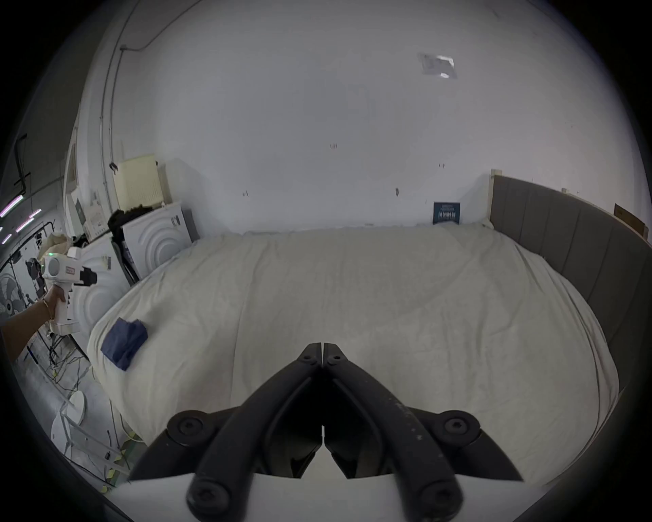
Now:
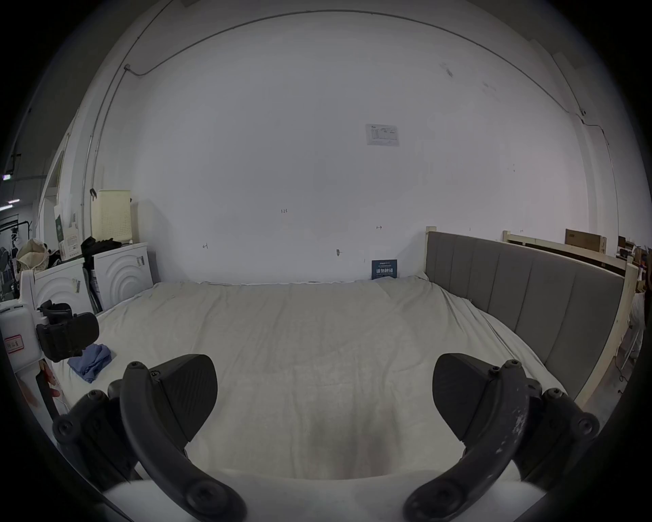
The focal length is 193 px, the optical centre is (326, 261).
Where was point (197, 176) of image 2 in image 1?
[227, 122]
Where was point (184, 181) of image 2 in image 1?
[214, 130]
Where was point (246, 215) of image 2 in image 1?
[289, 155]
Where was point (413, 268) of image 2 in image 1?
[476, 214]
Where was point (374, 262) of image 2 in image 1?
[436, 204]
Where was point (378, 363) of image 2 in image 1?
[469, 323]
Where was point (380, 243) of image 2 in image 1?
[443, 183]
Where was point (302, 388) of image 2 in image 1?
[389, 358]
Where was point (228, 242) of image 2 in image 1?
[271, 186]
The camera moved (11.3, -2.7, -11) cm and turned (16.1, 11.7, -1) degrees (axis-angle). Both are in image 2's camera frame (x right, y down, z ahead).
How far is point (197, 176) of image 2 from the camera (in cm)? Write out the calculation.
Same point in image 1: (227, 122)
Lens distortion: too large to triangulate
Depth by eye ~ 116.0 cm
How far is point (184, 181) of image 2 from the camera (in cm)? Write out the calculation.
Same point in image 1: (214, 130)
Lens distortion: too large to triangulate
Depth by eye ~ 116.7 cm
